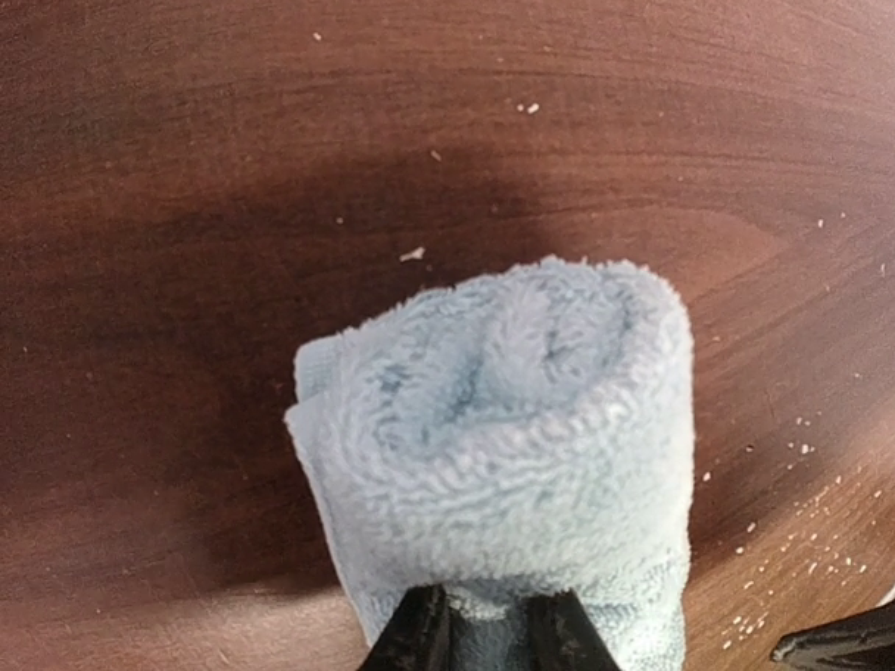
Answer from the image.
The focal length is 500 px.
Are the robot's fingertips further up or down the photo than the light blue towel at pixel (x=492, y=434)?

down

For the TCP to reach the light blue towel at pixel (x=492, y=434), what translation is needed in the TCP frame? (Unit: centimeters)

right by 0.0cm, up by 4.5cm, back by 0.5cm

